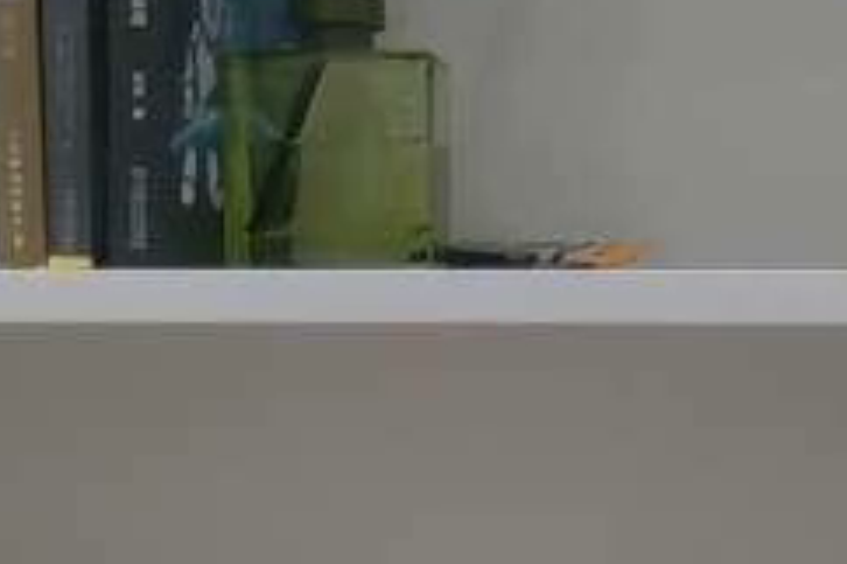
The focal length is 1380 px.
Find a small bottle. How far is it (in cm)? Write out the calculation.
Location: (337, 124)
Endpoints: (225, 122), (446, 122)
Apparent span = 446 - 225 = 221 px
Physical span ≈ 9.2 cm
Depth = focal length * physical span / apparent span = 1380 * 9.2 / 221 = 57.4 cm
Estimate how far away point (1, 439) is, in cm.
73.3
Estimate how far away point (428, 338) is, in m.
0.71
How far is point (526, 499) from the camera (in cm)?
72.4
